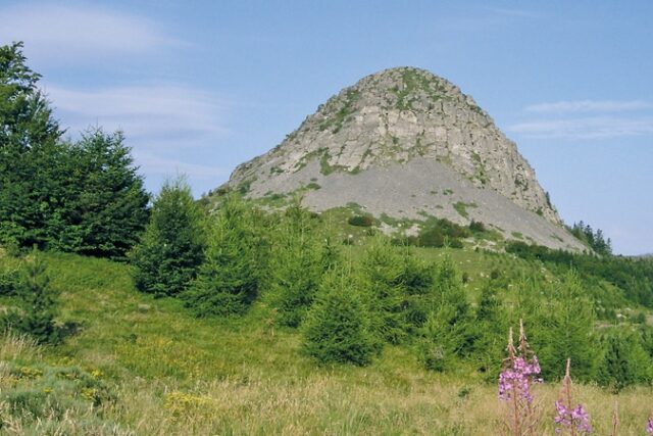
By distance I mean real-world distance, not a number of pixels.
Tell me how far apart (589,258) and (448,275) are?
5749 centimetres

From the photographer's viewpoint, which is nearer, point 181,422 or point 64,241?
point 181,422

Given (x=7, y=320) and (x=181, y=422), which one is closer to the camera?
(x=181, y=422)

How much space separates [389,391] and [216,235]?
15.5 meters

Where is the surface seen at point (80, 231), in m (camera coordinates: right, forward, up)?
(-14.87, 34.38, -0.80)

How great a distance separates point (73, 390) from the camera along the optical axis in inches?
338

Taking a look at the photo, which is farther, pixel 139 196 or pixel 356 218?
pixel 356 218

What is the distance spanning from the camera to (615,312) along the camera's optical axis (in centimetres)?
5941

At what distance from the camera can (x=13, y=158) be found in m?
36.6

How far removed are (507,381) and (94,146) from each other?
36.5m

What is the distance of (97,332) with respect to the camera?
23281mm

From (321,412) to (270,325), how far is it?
21.3 m

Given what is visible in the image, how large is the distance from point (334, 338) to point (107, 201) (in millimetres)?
18619

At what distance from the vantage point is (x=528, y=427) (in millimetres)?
3967

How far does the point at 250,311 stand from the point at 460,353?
11.2m

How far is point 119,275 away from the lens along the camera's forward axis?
33375mm

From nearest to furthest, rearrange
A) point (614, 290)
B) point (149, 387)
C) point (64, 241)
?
point (149, 387), point (64, 241), point (614, 290)

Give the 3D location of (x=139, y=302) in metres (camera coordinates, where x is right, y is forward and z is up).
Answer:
(-9.93, 30.20, -4.49)

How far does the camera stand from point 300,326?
28344 mm

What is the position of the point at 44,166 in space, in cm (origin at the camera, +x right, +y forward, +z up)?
(-1764, 3562, 319)

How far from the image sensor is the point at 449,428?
8953 millimetres

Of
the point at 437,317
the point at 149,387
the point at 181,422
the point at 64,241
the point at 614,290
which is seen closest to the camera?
the point at 181,422

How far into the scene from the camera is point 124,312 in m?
27.9
